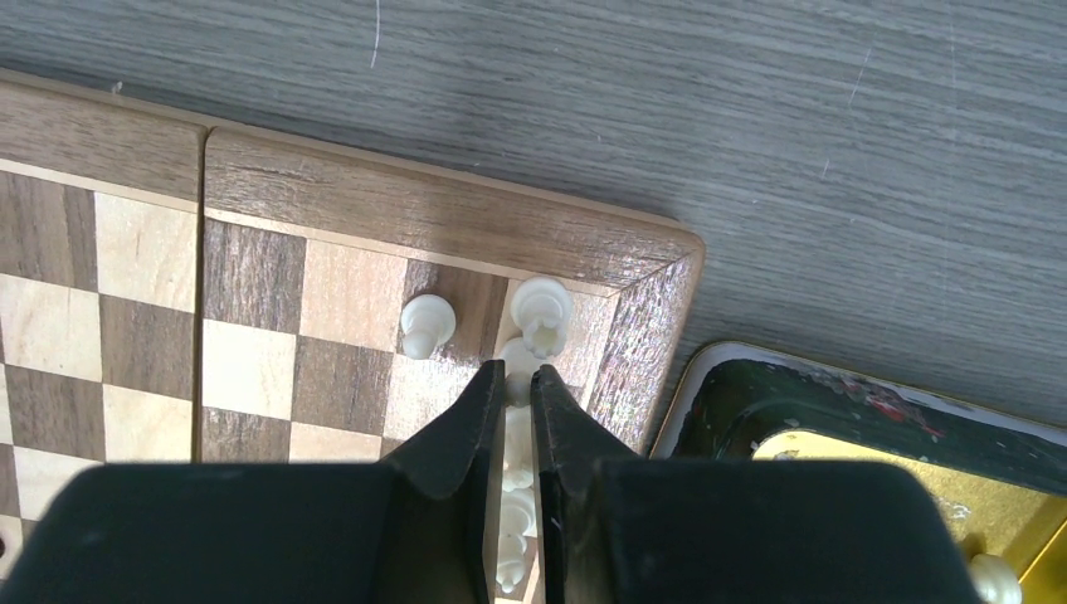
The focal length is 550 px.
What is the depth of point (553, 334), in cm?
15.2
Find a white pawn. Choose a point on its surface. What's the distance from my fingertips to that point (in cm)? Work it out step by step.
Where the fingertips would meet: at (515, 374), depth ≈ 14.9 cm
White pawn: at (428, 315), depth ≈ 15.7 cm
Forward = object depth − fingertip depth = 15.7 − 14.9 = 0.8 cm
Right of the fingertips ≈ -2.5 cm
Down from the fingertips ≈ -1.6 cm
Distance = √(forward² + right² + down²) = √(0.8² + (-2.5)² + (-1.6)²) = 3.1 cm
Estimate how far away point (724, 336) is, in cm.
19.4
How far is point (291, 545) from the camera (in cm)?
3.1
